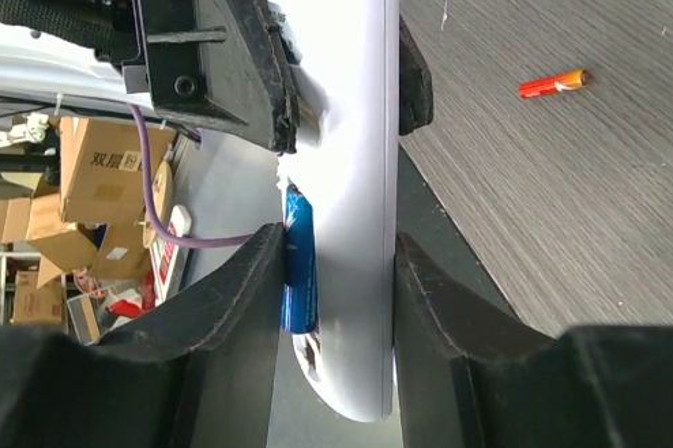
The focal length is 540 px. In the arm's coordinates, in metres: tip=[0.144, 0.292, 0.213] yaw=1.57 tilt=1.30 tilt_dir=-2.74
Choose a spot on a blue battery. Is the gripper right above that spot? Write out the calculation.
Blue battery: at (300, 264)
Spot straight below the gripper: (670, 259)
Gap right in the picture ~ 0.009 m, ignoring height (the point only appears left of the landing spot because of the viewpoint)
Gap up in the picture ~ -0.009 m
Picture right, in the arm's axes = (cos(yaw), sin(yaw)) = (cos(1.57), sin(1.57)) = (0.001, 1.000)
Picture up, in the arm's axes = (-sin(yaw), cos(yaw)) = (-1.000, 0.001)
Move = gap right * picture right + gap up * picture up = 0.009 * (0.001, 1.000) + (-0.009) * (-1.000, 0.001) = (0.009, 0.009) m
Goal = tip + move = (0.144, 0.292) + (0.009, 0.009) = (0.153, 0.301) m
Length of the move = sqrt(0.009**2 + 0.009**2) = 0.013 m
Lined up (within 0.02 m)? 0.013 < 0.02, so yes
